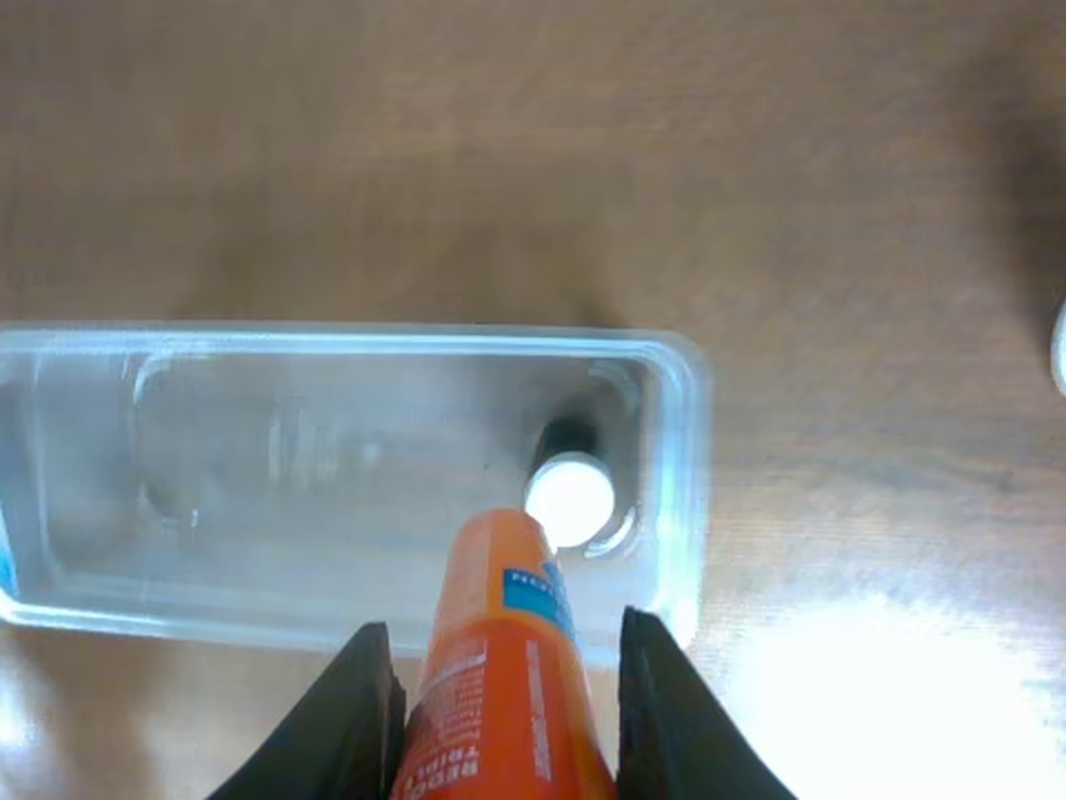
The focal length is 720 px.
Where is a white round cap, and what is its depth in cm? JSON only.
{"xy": [567, 490], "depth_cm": 27.0}
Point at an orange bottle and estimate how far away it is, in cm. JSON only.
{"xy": [505, 745], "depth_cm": 7.5}
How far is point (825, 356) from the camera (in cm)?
36.2
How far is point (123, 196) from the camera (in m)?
0.408
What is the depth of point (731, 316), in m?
0.366
